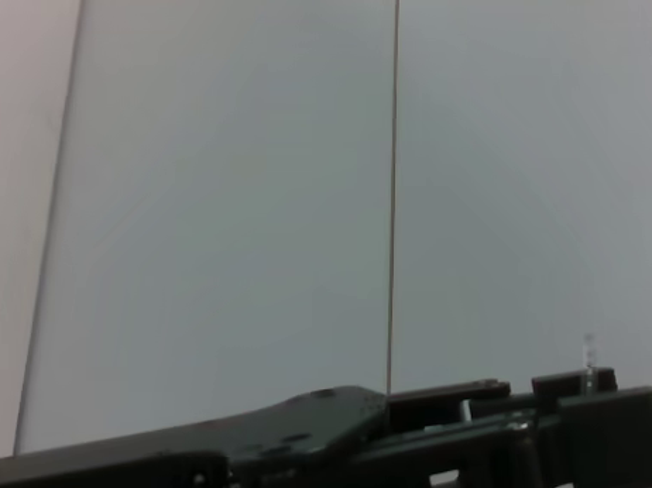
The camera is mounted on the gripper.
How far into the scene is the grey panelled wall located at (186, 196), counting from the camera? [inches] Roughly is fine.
Approx. 30 inches.
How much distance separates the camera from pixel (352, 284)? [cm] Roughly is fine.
Approx. 64 centimeters.
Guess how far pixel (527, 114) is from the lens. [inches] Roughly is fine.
Approx. 23 inches.
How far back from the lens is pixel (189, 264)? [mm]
Approx. 742 millimeters.
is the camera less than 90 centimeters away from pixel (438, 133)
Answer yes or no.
Yes.
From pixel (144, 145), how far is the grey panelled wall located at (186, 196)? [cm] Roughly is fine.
Approx. 8 centimeters.
